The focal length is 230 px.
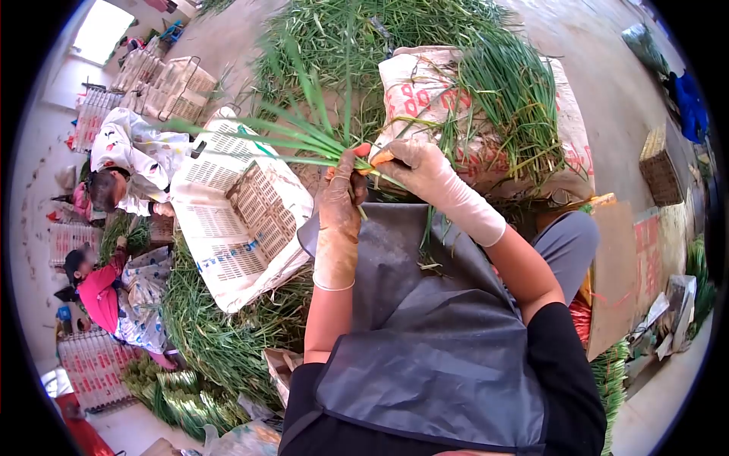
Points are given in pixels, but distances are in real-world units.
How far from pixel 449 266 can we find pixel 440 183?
0.895ft

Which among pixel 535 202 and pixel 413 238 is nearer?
pixel 413 238

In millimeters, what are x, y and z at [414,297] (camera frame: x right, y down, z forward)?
(96, 135, 455)

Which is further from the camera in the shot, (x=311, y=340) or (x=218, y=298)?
(x=218, y=298)

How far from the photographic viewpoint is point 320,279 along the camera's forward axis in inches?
13.48

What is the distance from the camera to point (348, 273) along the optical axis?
0.345 m

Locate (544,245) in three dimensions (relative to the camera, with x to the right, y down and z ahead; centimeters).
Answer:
(41.4, 3.4, 43.1)

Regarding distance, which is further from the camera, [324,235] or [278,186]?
[278,186]

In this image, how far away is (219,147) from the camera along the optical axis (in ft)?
2.757

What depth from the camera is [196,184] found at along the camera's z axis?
2.993ft

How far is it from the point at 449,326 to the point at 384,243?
221mm

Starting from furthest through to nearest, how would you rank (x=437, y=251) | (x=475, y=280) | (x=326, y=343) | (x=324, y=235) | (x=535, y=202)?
(x=535, y=202) → (x=437, y=251) → (x=475, y=280) → (x=326, y=343) → (x=324, y=235)

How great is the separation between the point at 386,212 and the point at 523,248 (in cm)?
28.5

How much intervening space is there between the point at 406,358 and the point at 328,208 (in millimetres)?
216

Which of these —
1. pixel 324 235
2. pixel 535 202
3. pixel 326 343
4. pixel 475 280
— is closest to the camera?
pixel 324 235

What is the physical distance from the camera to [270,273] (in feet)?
2.073

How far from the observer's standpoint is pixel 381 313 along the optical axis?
0.439 m

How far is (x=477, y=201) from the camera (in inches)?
11.22

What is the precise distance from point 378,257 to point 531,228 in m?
0.732

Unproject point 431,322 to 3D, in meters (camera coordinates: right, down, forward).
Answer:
(0.101, 0.144, 0.337)

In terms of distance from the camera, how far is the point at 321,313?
1.149ft

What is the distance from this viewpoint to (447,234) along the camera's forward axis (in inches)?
18.97

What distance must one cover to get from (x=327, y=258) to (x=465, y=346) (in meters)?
0.221
